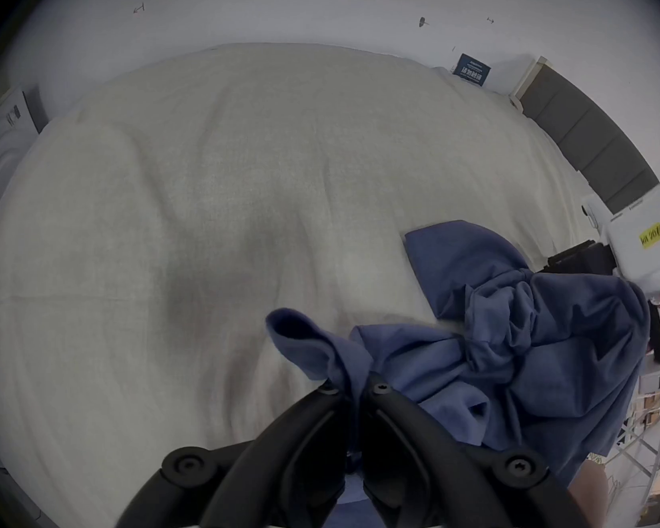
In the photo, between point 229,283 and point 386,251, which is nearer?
point 229,283

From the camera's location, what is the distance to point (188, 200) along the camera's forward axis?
16.5 centimetres

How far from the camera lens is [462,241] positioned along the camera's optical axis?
16.8 centimetres

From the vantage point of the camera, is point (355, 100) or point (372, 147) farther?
point (355, 100)

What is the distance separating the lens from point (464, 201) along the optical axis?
0.22 meters

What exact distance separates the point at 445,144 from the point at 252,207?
0.27 metres

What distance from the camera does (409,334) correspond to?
13.6 cm

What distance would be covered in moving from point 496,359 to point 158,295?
24.0 cm

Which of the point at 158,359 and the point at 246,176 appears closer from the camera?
the point at 158,359

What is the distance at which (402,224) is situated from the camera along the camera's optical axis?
7.31 inches

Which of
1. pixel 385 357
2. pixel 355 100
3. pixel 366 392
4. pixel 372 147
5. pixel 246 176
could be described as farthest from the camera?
pixel 355 100

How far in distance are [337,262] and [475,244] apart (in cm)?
12.0

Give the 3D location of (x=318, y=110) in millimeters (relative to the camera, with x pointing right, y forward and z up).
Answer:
(-18, 251, 197)

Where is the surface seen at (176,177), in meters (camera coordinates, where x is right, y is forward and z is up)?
(-0.143, 0.173, 0.080)

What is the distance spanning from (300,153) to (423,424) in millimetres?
225

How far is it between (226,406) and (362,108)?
0.36 m

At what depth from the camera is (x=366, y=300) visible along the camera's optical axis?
152 millimetres

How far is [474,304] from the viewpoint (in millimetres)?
137

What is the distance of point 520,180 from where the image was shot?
27.6cm

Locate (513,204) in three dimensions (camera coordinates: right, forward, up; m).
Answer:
(0.251, 0.239, 0.087)

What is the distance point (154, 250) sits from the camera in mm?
142

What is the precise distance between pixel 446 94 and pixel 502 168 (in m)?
0.28

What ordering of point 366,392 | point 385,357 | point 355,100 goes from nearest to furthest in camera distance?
point 366,392 → point 385,357 → point 355,100
